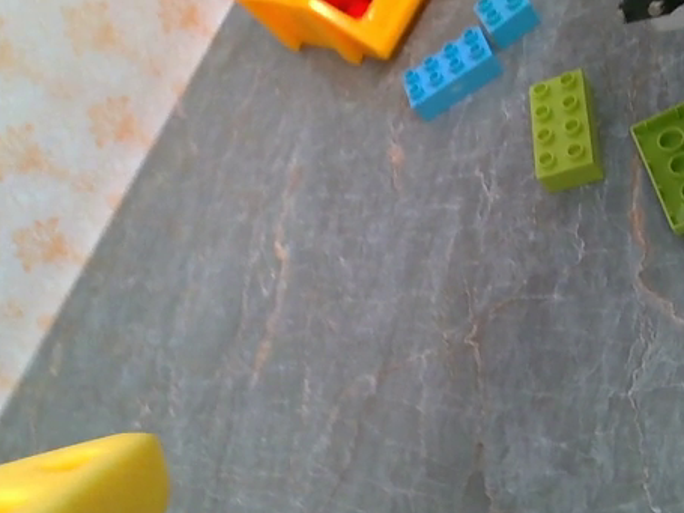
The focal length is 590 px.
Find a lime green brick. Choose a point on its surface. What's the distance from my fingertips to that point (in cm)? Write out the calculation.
Where the fingertips would meet: pixel (434, 461), depth ~ 9.4 cm
Lime green brick: pixel (562, 104), depth ~ 32.5 cm
Forward = object depth - fingertip depth = 32.5 - 9.4 = 23.1 cm
Right of the fingertips ~ 7.4 cm
Down from the fingertips ~ -11.0 cm
Distance = sqrt(forward**2 + right**2 + down**2) = sqrt(23.1**2 + 7.4**2 + (-11.0)**2) = 26.6 cm
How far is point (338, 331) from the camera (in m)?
0.378
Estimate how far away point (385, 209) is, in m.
0.398
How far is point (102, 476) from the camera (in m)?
0.077
